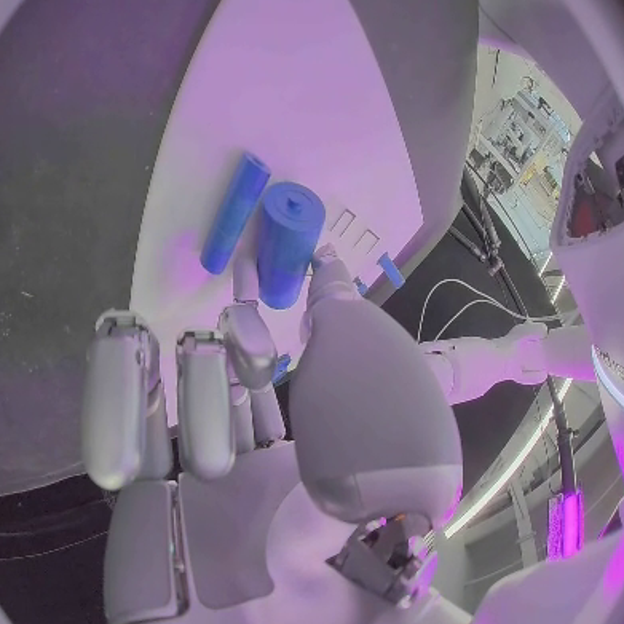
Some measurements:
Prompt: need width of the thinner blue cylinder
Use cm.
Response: 1.3

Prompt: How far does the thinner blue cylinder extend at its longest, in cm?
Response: 4.9

